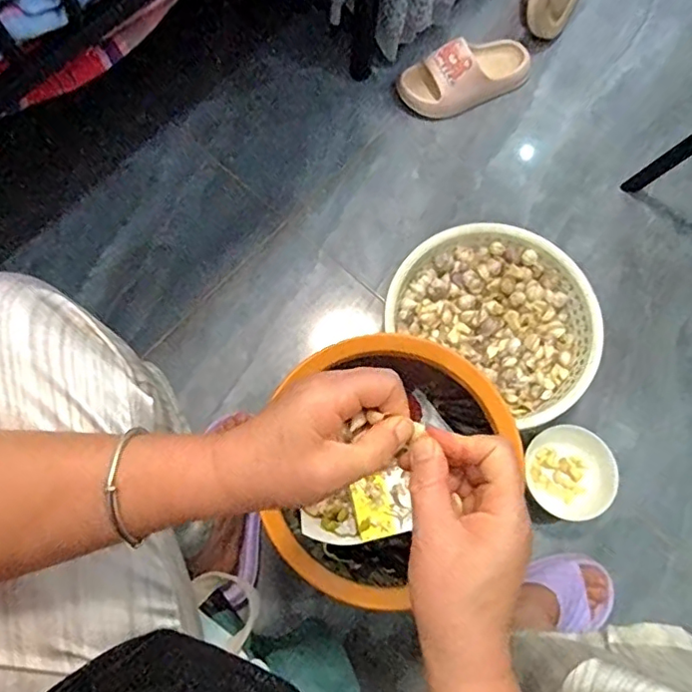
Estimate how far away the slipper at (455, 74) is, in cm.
97.6
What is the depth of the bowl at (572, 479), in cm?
78.9
